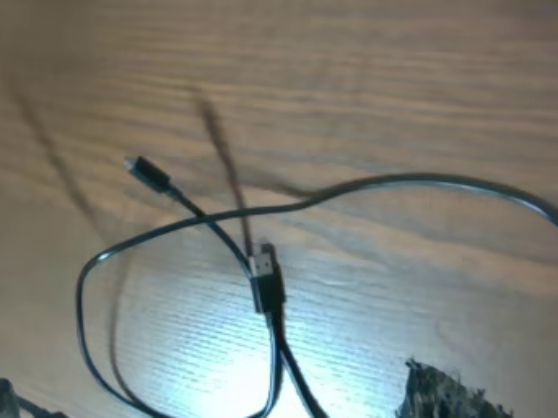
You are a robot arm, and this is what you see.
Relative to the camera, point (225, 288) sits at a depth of thirty-two centimetres.
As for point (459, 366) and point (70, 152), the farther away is point (70, 152).
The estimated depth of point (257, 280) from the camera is thirty centimetres.
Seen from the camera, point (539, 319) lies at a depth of twenty-seven centimetres.
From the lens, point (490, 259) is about twenty-eight centimetres away.
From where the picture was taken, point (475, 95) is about twenty-eight centimetres away.
